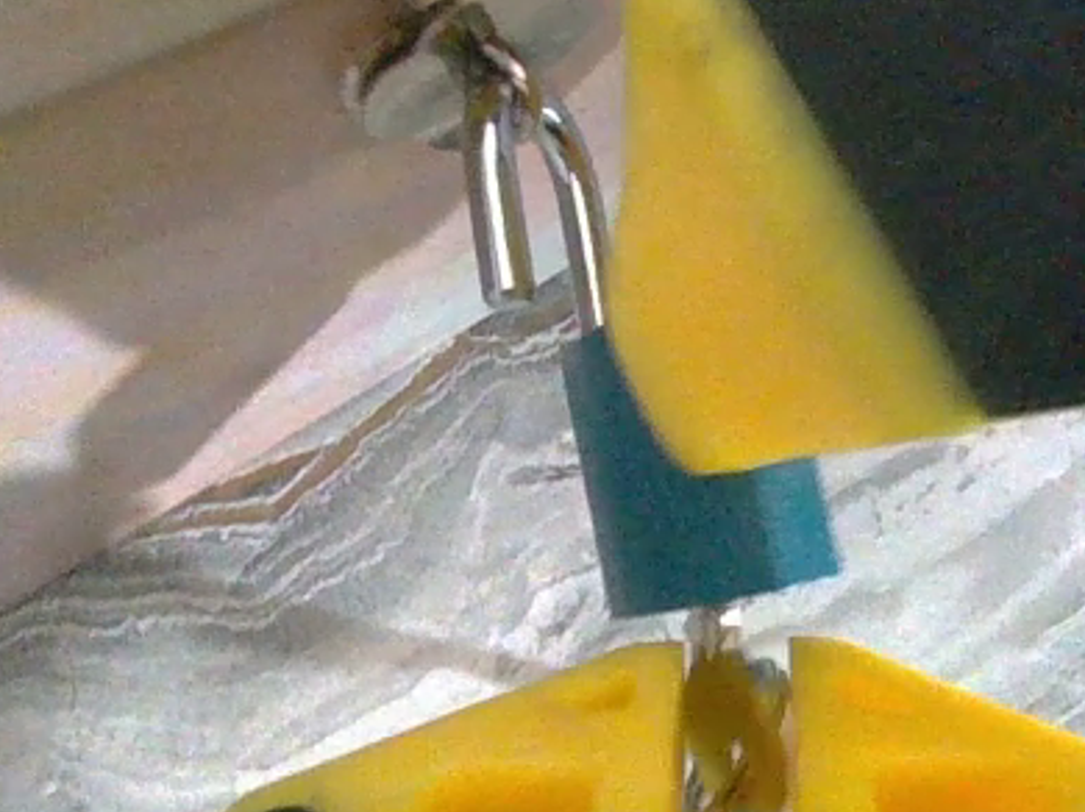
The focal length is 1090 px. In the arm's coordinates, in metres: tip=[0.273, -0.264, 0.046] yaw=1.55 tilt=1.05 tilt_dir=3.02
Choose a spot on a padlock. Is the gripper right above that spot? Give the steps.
Padlock: at (688, 540)
Going straight down, the gripper lands at: (720, 696)
Error right in the image ≈ -0.005 m
Error up in the image ≈ 0.008 m
Image right, in the arm's axes = (cos(yaw), sin(yaw)) = (cos(1.55), sin(1.55)) = (0.021, 1.000)
Image up, in the arm's axes = (-sin(yaw), cos(yaw)) = (-1.000, 0.021)
Move = error right × image right + error up × image up = -0.005 × (0.021, 1.000) + 0.008 × (-1.000, 0.021) = (-0.008, -0.005) m
Goal = tip + move = (0.273, -0.264) + (-0.008, -0.005) = (0.265, -0.269) m
Distance to move = √((-0.008)² + (-0.005)²) = 0.009 m
Lined up (within 0.02 m)? 0.009 < 0.02, so yes
